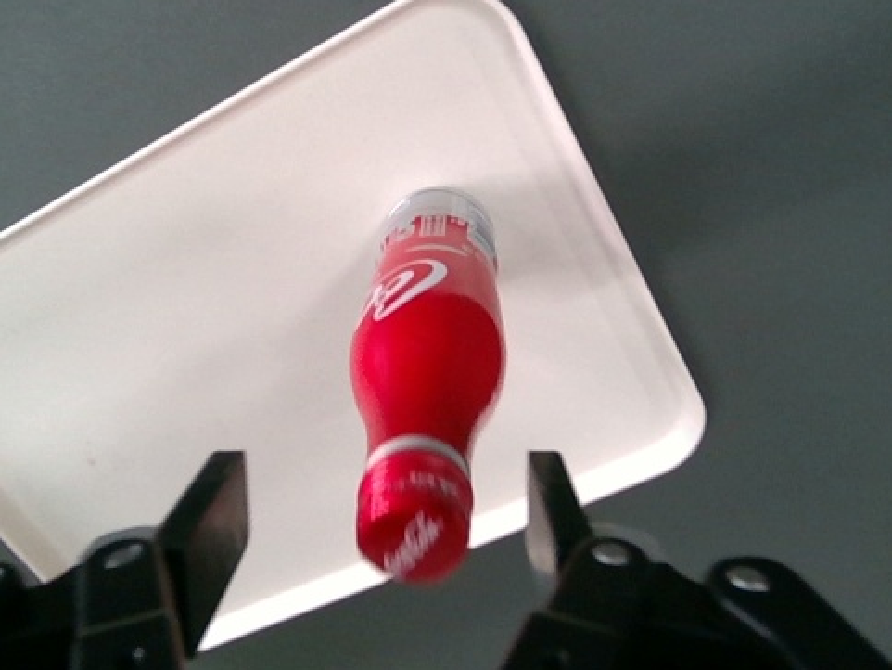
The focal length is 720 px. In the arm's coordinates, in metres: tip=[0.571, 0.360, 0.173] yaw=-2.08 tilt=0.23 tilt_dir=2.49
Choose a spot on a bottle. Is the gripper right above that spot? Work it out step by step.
Bottle: pixel (427, 342)
Spot straight below the gripper: (377, 482)
Offset right in the picture ≈ 0.011 m
Offset up in the picture ≈ 0.014 m
Picture right, in the arm's axes = (cos(yaw), sin(yaw)) = (cos(-2.08), sin(-2.08)) = (-0.487, -0.873)
Picture up, in the arm's axes = (-sin(yaw), cos(yaw)) = (0.873, -0.487)
Move = offset right × picture right + offset up × picture up = 0.011 × (-0.487, -0.873) + 0.014 × (0.873, -0.487) = (0.007, -0.016) m
Target = tip + move = (0.571, 0.360) + (0.007, -0.016) = (0.578, 0.344) m
Distance to move = √(0.007² + (-0.016)²) = 0.017 m
Lined up (within 0.02 m)? 0.017 < 0.02, so yes
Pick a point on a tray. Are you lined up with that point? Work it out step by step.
Tray: pixel (160, 320)
Spot straight below the gripper: (377, 482)
Offset right in the picture ≈ -0.121 m
Offset up in the picture ≈ -0.047 m, ignoring height (the point only appears above the landing spot because of the viewpoint)
Picture right, in the arm's axes = (cos(yaw), sin(yaw)) = (cos(-2.08), sin(-2.08)) = (-0.487, -0.873)
Picture up, in the arm's axes = (-sin(yaw), cos(yaw)) = (0.873, -0.487)
Move = offset right × picture right + offset up × picture up = -0.121 × (-0.487, -0.873) + (-0.047) × (0.873, -0.487) = (0.018, 0.129) m
Target = tip + move = (0.571, 0.360) + (0.018, 0.129) = (0.589, 0.489) m
Distance to move = √(0.018² + 0.129²) = 0.130 m
Lined up (within 0.02 m)? 0.130 ≥ 0.02, so no
